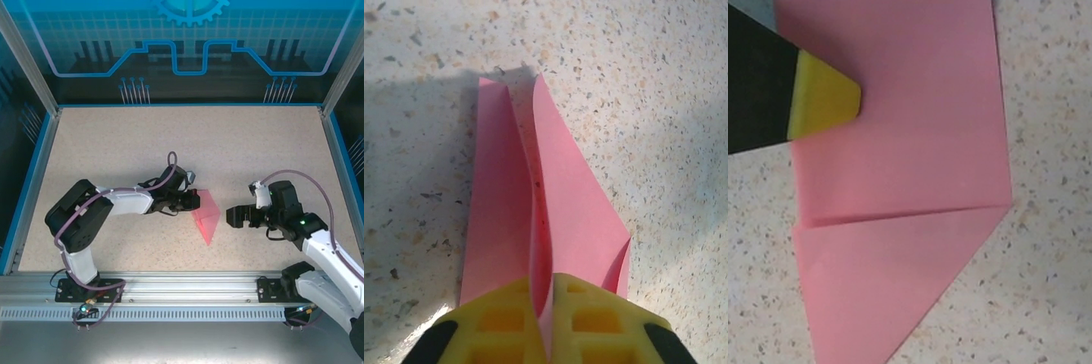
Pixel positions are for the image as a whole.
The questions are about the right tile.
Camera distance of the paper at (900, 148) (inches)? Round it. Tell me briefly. From the lens, the paper at (900, 148) is about 9in away.
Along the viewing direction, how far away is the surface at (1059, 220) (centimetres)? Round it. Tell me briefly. Measured from the camera, the surface at (1059, 220) is 20cm away.
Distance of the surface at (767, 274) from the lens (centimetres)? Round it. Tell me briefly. From the viewpoint of this photo, the surface at (767, 274) is 27cm away.
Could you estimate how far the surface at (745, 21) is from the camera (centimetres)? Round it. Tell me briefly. The camera sees the surface at (745, 21) at a depth of 18cm.
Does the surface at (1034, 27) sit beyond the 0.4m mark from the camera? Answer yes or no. no
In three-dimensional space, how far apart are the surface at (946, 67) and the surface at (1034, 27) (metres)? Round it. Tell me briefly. The direct distance between the surface at (946, 67) and the surface at (1034, 27) works out to 0.04m.
